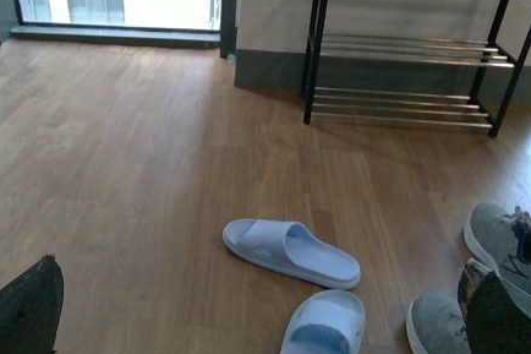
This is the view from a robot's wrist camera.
the slipper located at (282,246) aperture needed (cm): 8.6
length estimate for the slipper located at (282,246) (cm): 22.5
